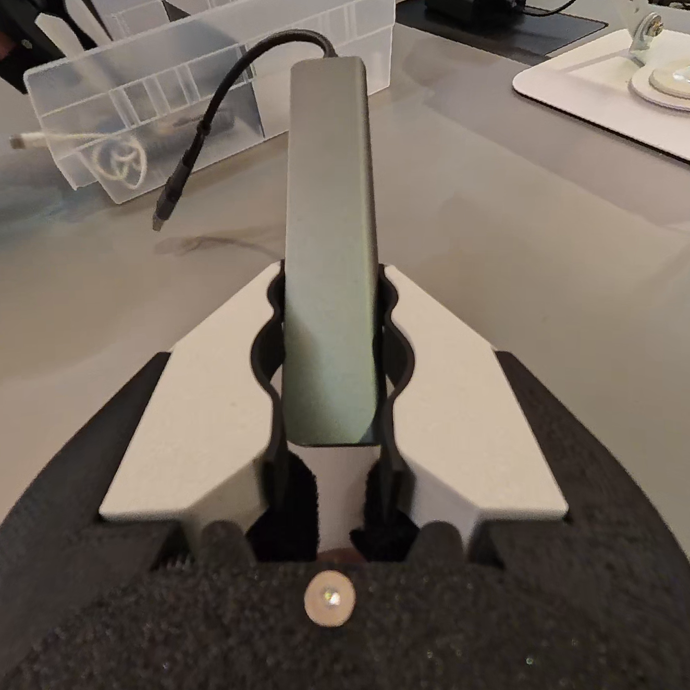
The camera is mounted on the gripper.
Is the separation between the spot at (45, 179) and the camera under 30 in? Yes.
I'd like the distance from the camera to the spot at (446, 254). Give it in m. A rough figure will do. 0.24 m.
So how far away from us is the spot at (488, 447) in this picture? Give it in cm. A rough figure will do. 7 cm.
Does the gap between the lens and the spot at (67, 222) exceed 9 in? Yes.
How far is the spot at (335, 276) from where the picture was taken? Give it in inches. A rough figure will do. 5 in.
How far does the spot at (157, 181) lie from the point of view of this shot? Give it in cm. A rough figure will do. 32 cm.
